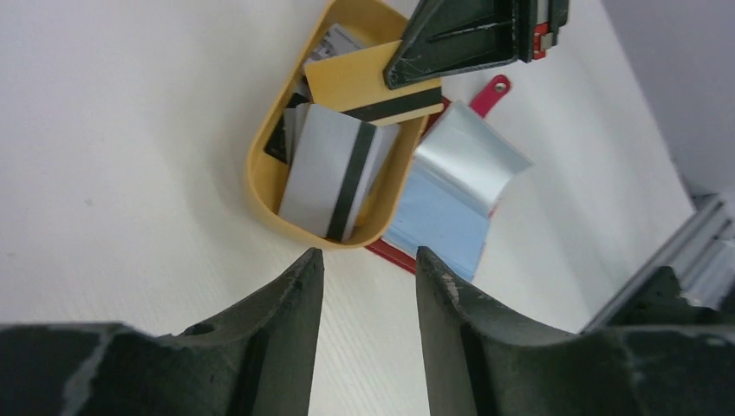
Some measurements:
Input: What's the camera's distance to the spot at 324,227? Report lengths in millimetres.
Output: 259mm
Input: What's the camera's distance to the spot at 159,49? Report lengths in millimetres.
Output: 246mm
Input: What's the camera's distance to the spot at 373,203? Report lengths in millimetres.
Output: 281mm
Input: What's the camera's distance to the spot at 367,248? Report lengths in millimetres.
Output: 287mm
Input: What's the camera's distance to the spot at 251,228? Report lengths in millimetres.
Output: 252mm
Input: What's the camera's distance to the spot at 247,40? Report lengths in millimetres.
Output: 274mm
